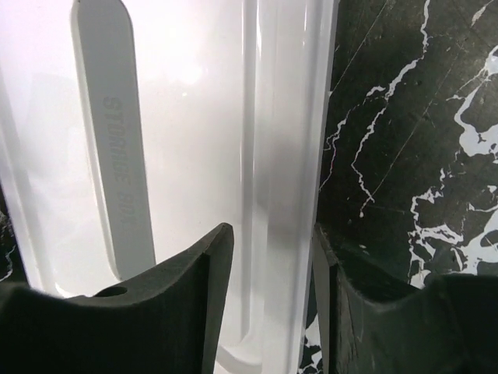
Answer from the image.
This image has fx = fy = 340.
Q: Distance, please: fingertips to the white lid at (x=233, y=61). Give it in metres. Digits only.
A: 0.078
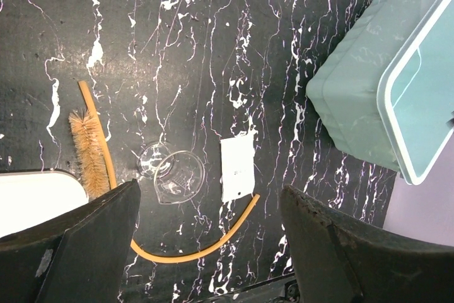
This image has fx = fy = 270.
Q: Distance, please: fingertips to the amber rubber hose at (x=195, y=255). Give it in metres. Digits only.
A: 0.289
